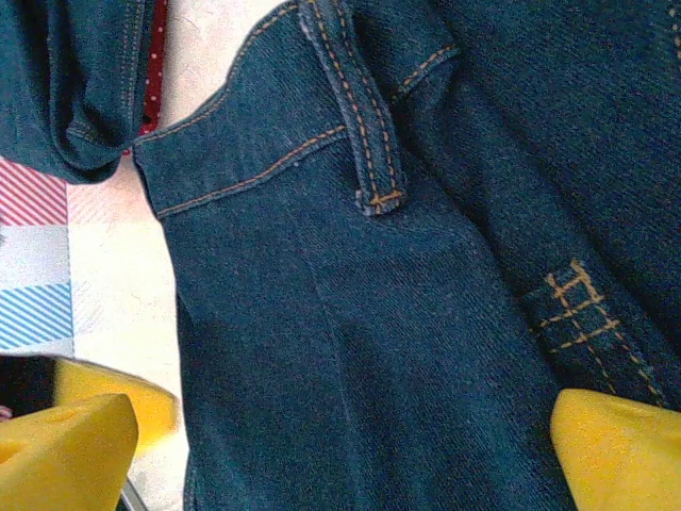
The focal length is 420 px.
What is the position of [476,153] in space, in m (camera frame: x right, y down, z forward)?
(0.042, -0.031, 0.125)

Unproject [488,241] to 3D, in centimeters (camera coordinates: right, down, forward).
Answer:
(4.5, -0.5, 12.1)

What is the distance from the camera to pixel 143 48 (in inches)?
10.55

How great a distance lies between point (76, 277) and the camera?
532 mm

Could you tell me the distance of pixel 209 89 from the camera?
25.2 centimetres

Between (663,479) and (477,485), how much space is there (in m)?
0.06

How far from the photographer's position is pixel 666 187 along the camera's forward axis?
0.10 metres

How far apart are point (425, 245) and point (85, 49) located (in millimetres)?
285

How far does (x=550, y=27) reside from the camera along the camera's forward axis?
4.40 inches

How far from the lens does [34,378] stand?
0.628ft

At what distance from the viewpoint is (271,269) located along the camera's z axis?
180 mm

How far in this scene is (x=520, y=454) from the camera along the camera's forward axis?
10.4 centimetres

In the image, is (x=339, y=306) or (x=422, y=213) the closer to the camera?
(x=422, y=213)

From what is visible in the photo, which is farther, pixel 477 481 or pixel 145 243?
pixel 145 243

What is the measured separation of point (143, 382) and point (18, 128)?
0.27 meters

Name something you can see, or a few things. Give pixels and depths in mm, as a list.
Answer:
- orange cross-hatched stitch (575, 309): 105 mm
- dark blue denim skirt (404, 320): 133 mm

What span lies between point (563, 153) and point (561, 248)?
0.085 feet

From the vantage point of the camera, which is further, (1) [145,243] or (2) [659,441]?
(1) [145,243]
